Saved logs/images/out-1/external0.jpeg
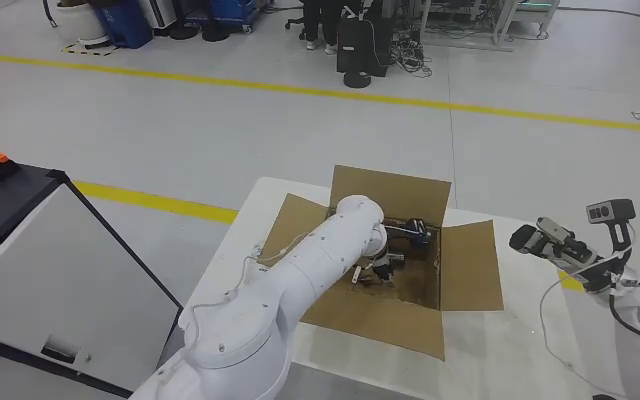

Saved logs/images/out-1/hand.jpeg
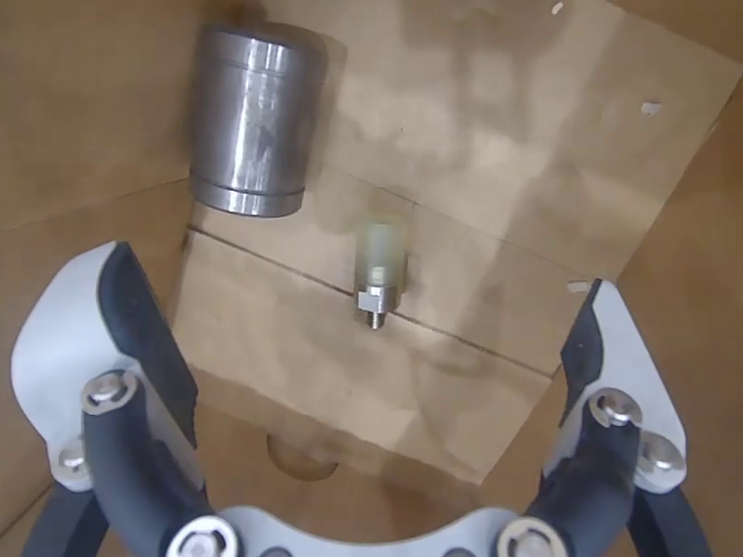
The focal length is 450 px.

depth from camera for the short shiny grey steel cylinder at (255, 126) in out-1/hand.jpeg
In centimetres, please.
17.5 cm
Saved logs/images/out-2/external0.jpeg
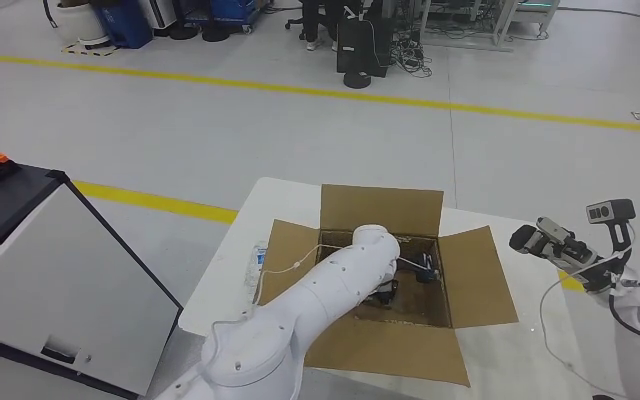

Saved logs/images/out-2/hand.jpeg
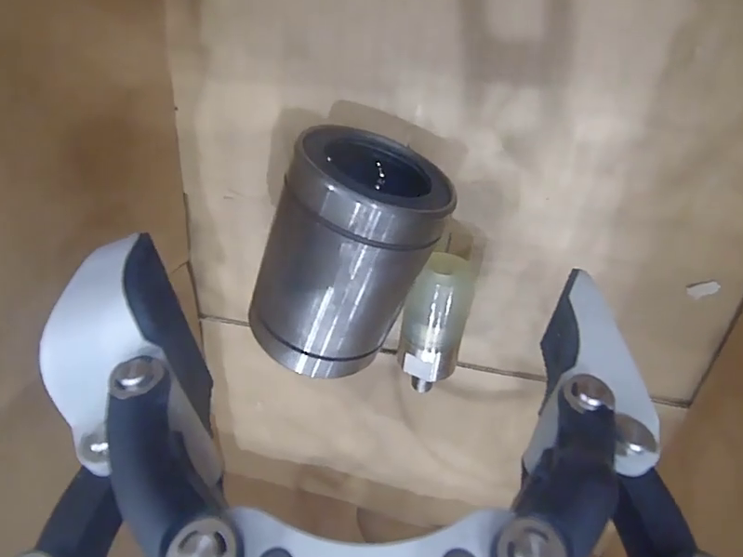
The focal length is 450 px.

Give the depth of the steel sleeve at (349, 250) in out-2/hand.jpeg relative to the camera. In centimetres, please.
12.2 cm
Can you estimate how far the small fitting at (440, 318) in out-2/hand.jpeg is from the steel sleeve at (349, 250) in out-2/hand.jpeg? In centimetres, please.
6.0 cm
